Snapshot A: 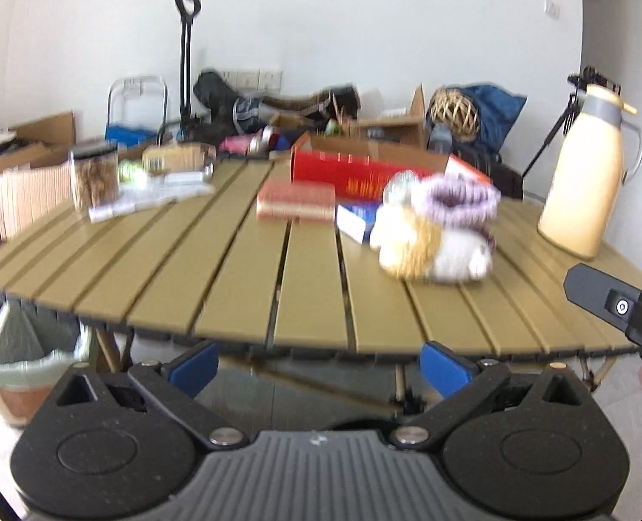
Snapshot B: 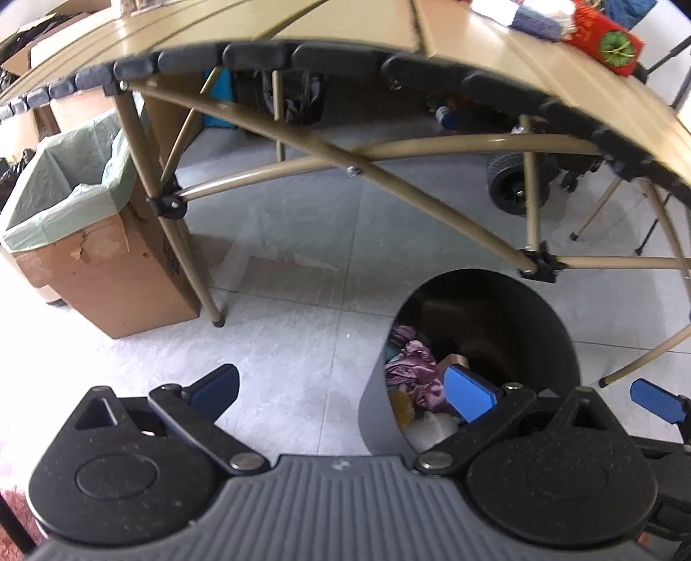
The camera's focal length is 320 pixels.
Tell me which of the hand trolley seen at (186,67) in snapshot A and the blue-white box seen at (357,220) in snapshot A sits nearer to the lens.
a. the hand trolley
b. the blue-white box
b
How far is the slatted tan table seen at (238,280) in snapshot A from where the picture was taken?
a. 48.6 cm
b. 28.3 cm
b
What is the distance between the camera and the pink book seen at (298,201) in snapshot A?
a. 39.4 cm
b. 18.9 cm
a
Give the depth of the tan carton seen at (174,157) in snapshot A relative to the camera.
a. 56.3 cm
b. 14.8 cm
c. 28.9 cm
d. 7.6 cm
a
